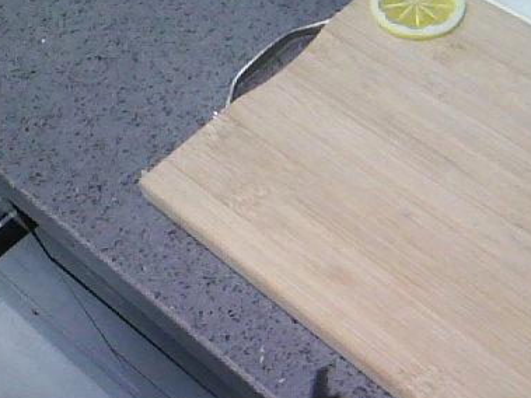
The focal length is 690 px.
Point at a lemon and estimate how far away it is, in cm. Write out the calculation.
Location: (418, 4)
Edge pixels: (370, 4), (464, 4)
Size in pixels = 464 − 370 = 94 px
Real size ≈ 5.8 cm
Depth = focal length × real size ÷ size in pixels = 690 × 5.8 ÷ 94 = 42.6 cm
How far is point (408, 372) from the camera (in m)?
0.318
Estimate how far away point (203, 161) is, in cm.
38.0
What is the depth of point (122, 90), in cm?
42.6
